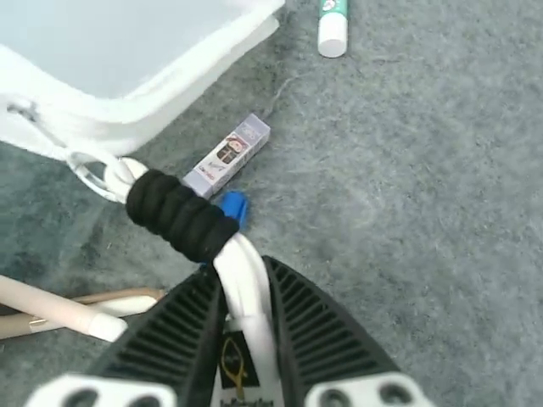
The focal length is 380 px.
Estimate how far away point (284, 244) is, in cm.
23.4
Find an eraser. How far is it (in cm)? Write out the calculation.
Pixel: (214, 171)
Endpoints: (217, 146), (239, 168)
Size in the image = √((239 - 217)² + (168 - 146)²) = 31 px
Physical size ≈ 1.9 cm
Distance = focal length · physical size / size in the image = 380 · 1.9 / 31 = 23.3 cm
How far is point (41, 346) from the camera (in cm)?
20.2
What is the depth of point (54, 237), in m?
0.22
